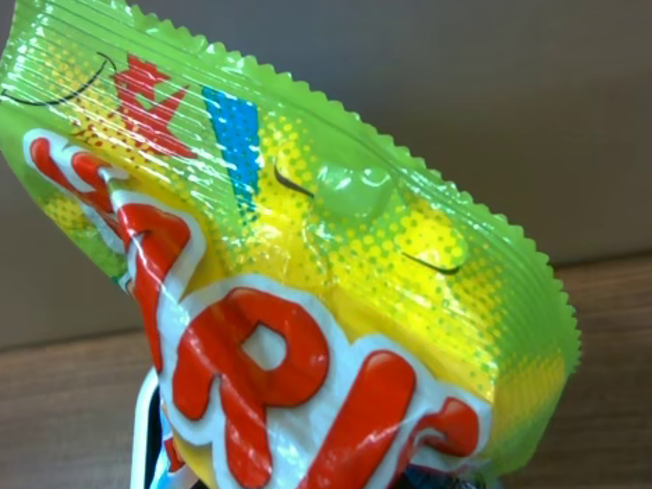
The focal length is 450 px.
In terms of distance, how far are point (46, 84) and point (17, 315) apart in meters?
0.233

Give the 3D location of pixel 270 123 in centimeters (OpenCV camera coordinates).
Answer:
(-0.8, -1.7, 6.2)

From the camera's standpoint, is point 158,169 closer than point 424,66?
Yes

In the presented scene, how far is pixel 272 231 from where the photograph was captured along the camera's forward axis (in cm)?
6.2

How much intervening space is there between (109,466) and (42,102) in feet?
0.727

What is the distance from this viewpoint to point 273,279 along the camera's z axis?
61mm

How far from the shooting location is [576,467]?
7.47 inches

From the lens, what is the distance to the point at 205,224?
0.209 ft

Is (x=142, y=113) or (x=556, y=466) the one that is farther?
(x=556, y=466)

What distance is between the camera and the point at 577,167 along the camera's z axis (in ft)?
0.589

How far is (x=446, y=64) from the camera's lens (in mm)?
140

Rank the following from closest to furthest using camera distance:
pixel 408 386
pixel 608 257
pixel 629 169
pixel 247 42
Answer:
1. pixel 408 386
2. pixel 247 42
3. pixel 629 169
4. pixel 608 257

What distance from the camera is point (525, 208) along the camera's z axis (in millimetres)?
200

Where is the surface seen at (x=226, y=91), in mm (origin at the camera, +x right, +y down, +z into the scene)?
(-14, -22, 63)

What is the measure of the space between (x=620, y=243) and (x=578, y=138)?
86 mm

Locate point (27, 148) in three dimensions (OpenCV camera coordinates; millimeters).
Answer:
(-46, -15, 68)

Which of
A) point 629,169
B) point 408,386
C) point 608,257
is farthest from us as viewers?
point 608,257

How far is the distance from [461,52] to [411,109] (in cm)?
2.3

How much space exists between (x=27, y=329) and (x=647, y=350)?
331 mm

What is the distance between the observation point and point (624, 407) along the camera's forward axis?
0.199 m

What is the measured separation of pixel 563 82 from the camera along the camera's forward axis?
0.485ft

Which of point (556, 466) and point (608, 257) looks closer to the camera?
point (556, 466)

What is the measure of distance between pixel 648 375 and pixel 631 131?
11.1 centimetres
